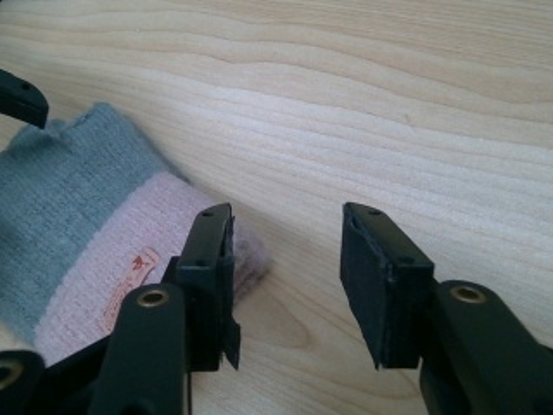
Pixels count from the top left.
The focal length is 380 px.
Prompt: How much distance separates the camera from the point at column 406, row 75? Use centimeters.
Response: 17.6

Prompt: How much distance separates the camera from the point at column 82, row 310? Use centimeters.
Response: 12.3

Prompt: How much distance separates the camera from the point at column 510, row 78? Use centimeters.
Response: 16.6

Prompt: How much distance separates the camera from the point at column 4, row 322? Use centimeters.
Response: 16.3

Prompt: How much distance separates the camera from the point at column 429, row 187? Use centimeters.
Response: 15.6

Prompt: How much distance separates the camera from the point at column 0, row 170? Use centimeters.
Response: 17.8

